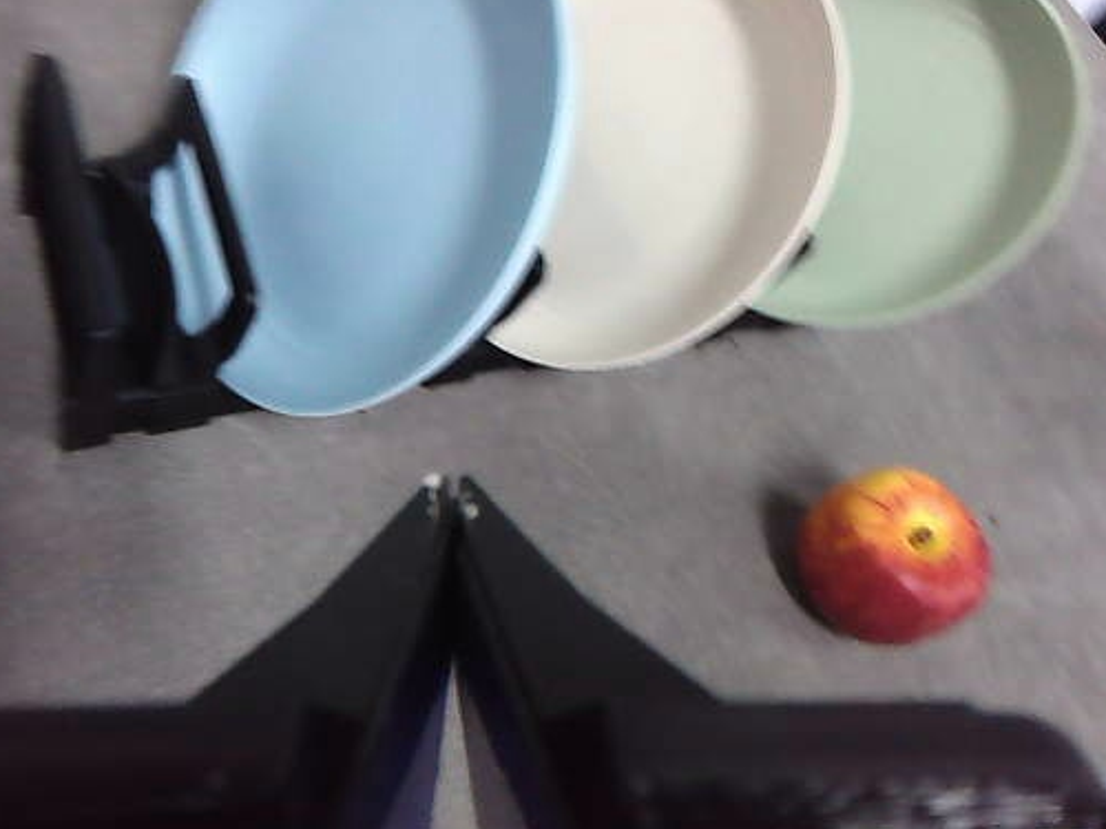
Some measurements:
Query: To get the blue plate located at (377, 63) over to the apple, would it have to go right or left in the image?
[a] right
[b] left
Result: a
Query: choose left or right: which way must the green plate located at (967, 74) move to be horizontally centred in the image?
[a] right
[b] left
Result: b
Query: In the picture, does the path from the blue plate located at (377, 63) to the apple go down or up?
[a] down
[b] up
Result: a
